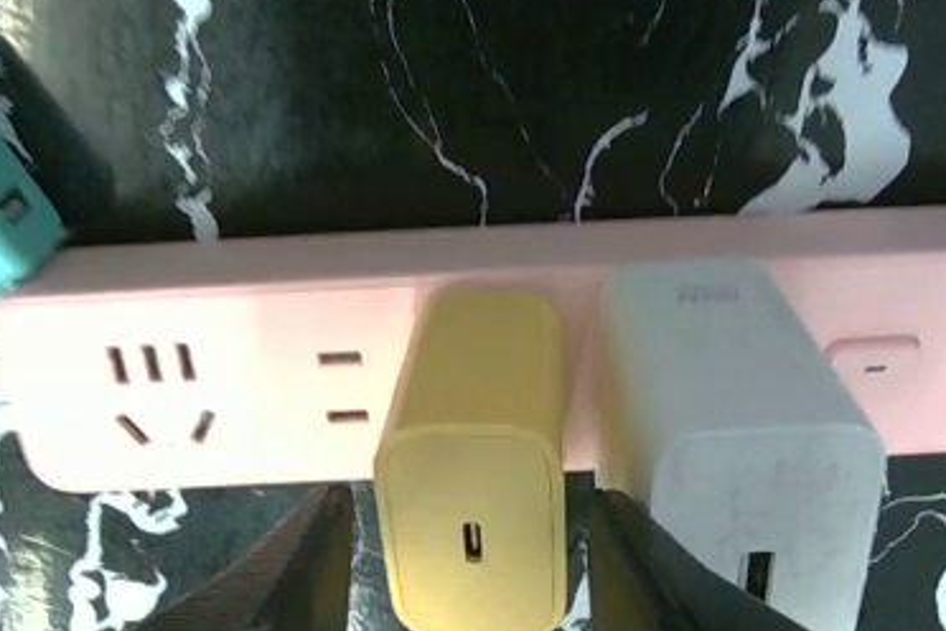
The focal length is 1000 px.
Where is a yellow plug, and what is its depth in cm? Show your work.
Position in the image: (466, 464)
Edges: (375, 465), (560, 465)
Span in pixels = 560 − 375 = 185 px
Actual span ≈ 2.7 cm
Depth = focal length × actual span / span in pixels = 1000 × 2.7 / 185 = 14.6 cm
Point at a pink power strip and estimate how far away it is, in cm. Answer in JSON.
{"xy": [174, 362], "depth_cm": 18.5}
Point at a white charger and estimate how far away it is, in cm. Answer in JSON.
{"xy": [733, 431], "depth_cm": 12.9}
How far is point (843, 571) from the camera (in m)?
0.14
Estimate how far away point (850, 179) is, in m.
0.20
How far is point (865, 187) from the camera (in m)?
0.20
